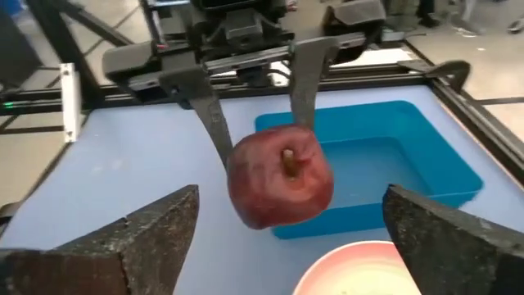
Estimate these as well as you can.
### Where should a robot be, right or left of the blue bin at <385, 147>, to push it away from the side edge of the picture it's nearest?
right

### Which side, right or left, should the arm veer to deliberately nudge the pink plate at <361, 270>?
right

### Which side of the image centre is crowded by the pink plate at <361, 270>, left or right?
right

